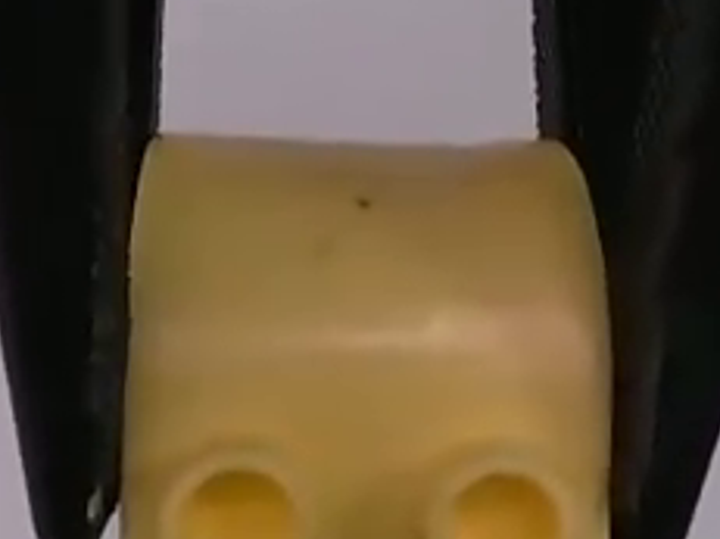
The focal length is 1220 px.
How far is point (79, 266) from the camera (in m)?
0.07
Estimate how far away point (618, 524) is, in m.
0.08
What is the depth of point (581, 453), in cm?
7.7
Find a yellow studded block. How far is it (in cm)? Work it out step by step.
Location: (366, 456)
Edge pixels: (122, 501), (605, 506)
Apparent size = sqrt((605 - 122)**2 + (506 - 501)**2) = 483 px
Actual size ~ 3.0 cm
Depth = focal length * actual size / apparent size = 1220 * 3.0 / 483 = 7.6 cm
